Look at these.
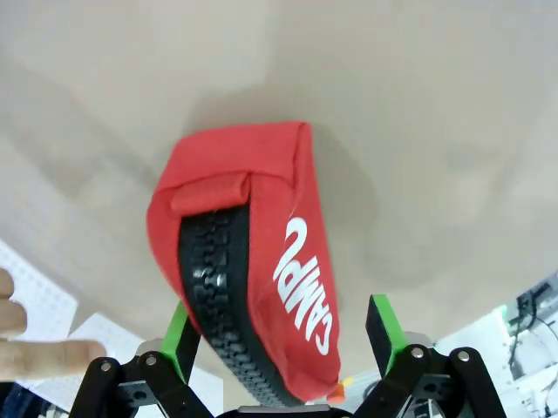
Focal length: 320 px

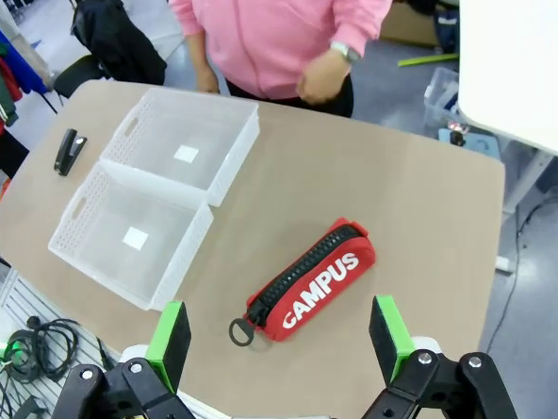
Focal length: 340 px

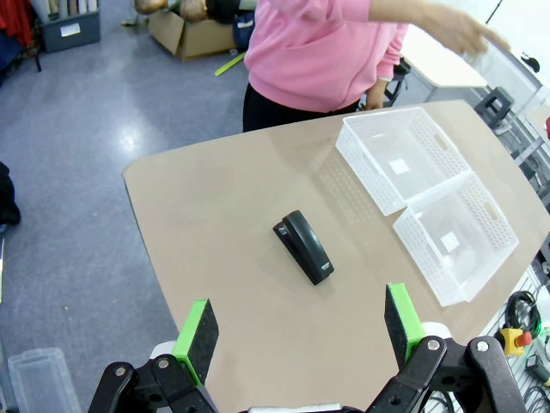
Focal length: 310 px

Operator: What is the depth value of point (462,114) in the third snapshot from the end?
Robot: 162 millimetres, roughly.
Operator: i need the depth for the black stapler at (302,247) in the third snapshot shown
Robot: 468 millimetres from the camera.
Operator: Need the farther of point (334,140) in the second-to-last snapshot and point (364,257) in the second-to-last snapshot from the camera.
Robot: Point (334,140) in the second-to-last snapshot is more distant.
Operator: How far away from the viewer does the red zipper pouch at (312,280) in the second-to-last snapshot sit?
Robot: Somewhere near 490 millimetres.
